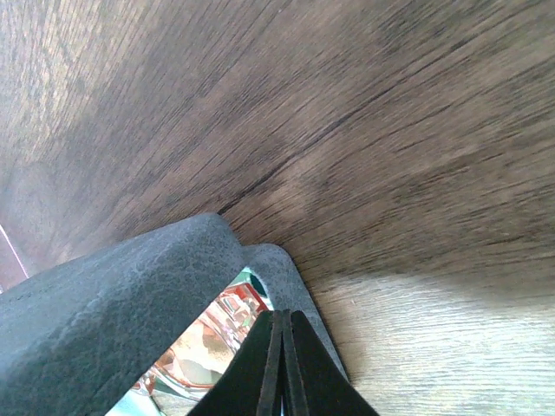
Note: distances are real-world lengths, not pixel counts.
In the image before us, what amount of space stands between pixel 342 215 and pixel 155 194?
80 millimetres

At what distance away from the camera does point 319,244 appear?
0.100 metres

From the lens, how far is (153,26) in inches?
4.01

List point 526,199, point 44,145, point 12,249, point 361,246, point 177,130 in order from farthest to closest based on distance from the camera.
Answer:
point 12,249 → point 44,145 → point 177,130 → point 361,246 → point 526,199

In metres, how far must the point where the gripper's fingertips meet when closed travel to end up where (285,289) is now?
0.012

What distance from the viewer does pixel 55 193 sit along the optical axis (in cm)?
19.1

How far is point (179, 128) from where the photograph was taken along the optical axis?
0.113 metres

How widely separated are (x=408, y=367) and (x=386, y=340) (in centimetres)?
1.1

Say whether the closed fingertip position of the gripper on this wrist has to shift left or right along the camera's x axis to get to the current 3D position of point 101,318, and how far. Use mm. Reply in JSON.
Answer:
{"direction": "left", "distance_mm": 34}

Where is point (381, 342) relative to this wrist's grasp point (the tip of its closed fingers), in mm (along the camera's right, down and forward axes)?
(30, 7, 7)

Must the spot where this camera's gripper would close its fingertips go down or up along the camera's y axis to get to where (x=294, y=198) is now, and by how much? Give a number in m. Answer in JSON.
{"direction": "up", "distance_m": 0.037}

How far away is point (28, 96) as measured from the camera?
0.535ft

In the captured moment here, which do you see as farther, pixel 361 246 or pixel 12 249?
pixel 12 249

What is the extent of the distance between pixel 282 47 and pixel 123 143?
83 mm

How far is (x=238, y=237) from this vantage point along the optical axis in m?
0.119

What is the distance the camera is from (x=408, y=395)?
0.345ft

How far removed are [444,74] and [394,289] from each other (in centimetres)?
5.6

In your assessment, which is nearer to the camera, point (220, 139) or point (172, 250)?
point (172, 250)

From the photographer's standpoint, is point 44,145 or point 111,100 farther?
point 44,145

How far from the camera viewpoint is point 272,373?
63 mm

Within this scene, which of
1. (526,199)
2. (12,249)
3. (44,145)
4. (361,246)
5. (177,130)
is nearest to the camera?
(526,199)

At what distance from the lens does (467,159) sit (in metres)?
0.069

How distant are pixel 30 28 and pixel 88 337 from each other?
0.465ft

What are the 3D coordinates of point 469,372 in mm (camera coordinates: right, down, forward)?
(52, 44, 90)

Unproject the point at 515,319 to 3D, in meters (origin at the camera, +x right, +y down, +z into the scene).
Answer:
(0.055, 0.026, 0.077)

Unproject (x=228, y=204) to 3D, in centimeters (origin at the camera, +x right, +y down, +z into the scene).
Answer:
(-1.6, -0.1, 11.5)

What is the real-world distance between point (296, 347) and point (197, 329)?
96mm
